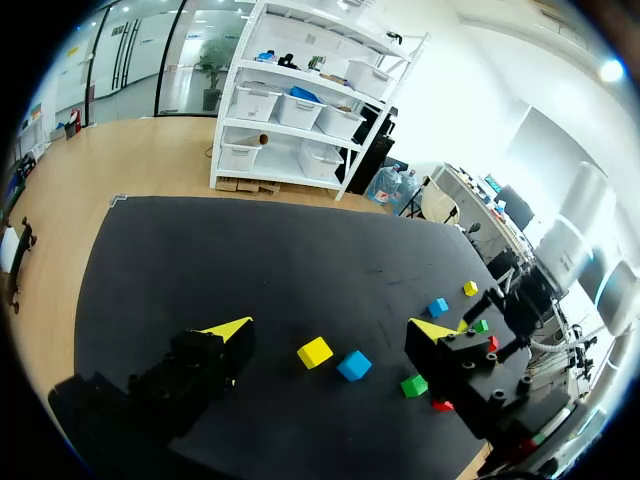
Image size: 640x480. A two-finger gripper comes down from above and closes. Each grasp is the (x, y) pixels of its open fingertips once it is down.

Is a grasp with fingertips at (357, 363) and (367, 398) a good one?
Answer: No

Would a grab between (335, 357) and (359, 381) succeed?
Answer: Yes

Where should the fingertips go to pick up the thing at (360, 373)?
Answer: [[348, 345], [353, 390]]

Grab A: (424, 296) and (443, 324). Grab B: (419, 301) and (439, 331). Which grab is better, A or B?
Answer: A

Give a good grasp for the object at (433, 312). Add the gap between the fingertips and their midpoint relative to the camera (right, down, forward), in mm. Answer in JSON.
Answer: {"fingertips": [[428, 299], [442, 319]], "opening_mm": 57, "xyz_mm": [230, 142, 403]}

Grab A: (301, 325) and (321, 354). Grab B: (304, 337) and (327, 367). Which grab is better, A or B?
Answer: B

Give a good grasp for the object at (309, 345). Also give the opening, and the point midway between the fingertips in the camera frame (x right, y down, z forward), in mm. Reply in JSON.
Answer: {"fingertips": [[303, 339], [323, 369]], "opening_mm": 49, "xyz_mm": [-22, 145, 251]}

